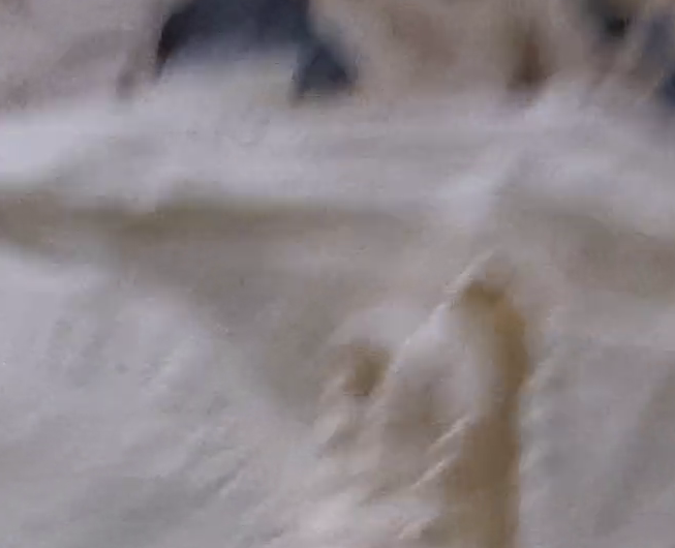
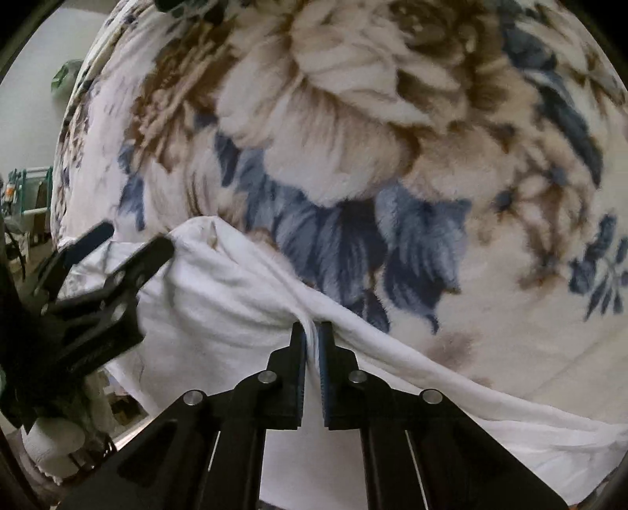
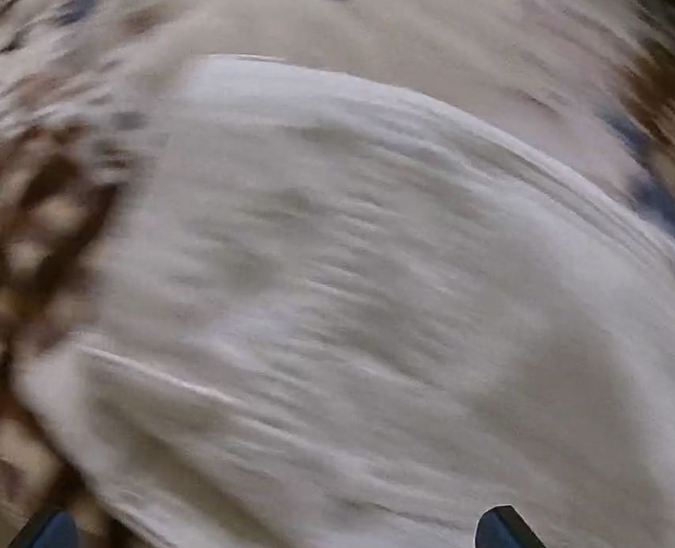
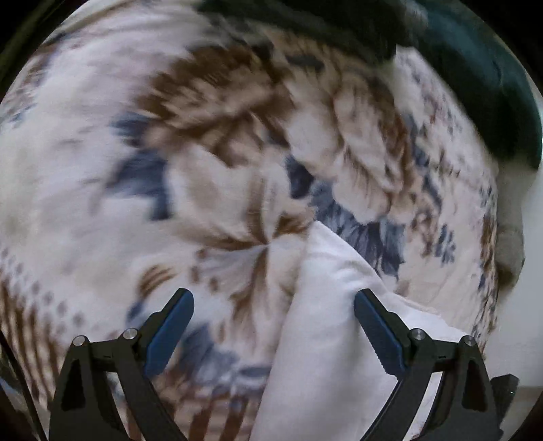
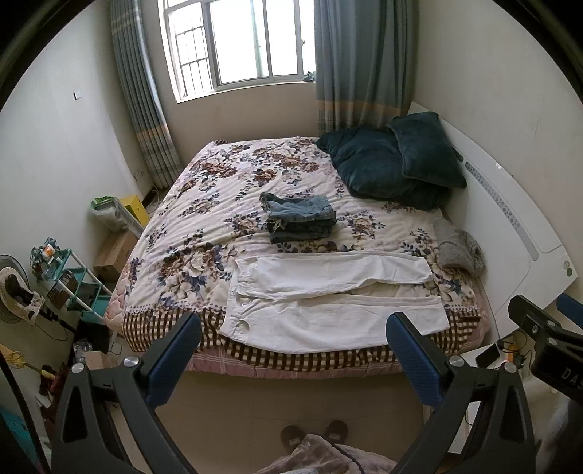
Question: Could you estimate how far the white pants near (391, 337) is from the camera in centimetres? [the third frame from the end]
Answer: 16.2cm

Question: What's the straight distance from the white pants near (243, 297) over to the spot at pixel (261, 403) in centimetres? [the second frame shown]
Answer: 9.0cm

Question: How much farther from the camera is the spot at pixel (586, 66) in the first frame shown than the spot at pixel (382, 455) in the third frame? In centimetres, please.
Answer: 3.1cm

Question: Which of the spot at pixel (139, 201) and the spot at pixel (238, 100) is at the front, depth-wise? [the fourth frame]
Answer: the spot at pixel (139, 201)

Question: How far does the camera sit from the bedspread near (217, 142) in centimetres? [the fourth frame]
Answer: 13.8cm

